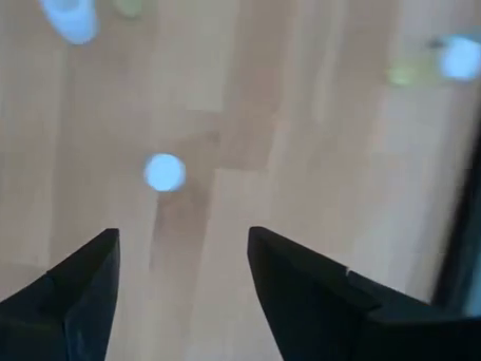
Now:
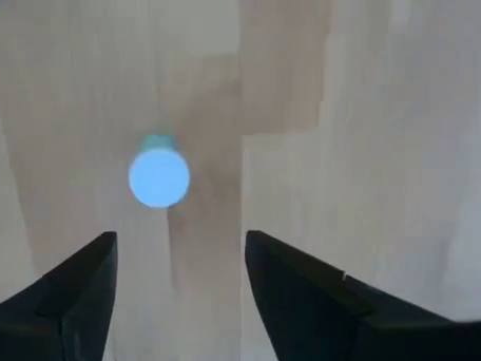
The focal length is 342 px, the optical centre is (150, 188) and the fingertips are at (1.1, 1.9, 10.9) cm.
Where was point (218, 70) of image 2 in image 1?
[204, 122]
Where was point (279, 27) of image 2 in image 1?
[246, 103]
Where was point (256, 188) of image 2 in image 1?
[219, 208]
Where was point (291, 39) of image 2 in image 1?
[253, 112]
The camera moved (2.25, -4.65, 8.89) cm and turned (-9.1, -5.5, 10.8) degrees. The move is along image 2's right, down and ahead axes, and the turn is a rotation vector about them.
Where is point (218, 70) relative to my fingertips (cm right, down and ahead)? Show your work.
Same point in image 1: (204, 122)
Lens distortion: small, but the parallax is too slight for a reliable depth
Depth ≈ 19.1 cm
Right of the camera = (x - centre x) * depth / focal length = (218 - 150) * 19.1 / 342 = 3.8 cm
Down from the camera = (y - centre y) * depth / focal length = (70 - 188) * 19.1 / 342 = -6.6 cm
Offset = (right, down, depth) - fingertips = (3.8, -6.6, 19.1) - (1.1, 1.9, 10.9) = (2.7, -8.5, 8.2) cm
Is that point where the fingertips would close? no
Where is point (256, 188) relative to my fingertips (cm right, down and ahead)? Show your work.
Same point in image 1: (219, 208)
Lens distortion: small
Corrected for the turn = (219, 208) rotated by (9.1, 5.5, -10.8) degrees = (252, 137)
Parallax in y = 137 - 188 = -51 px
Pixels from centre = 137 - 188 = -51 px
Depth = (focal length * move down - pixels from centre * move ahead) / parallax = (342 * (-4.65) - (-51) * 8.89) / (-51) = (-1590.3 - (-453.39)) / (-51) = -1136.91 / (-51) = 22.3 cm
Right of the camera = (x - centre x) * depth / focal length = (256 - 150) * 22.3 / 342 = 6.9 cm
Down from the camera = (y - centre y) * depth / focal length = (188 - 188) * 22.3 / 342 = 0.0 cm
Offset = (right, down, depth) - fingertips = (6.9, 0.0, 22.3) - (1.1, 1.9, 10.9) = (5.8, -1.9, 11.4) cm
Is that point where the fingertips would close? no
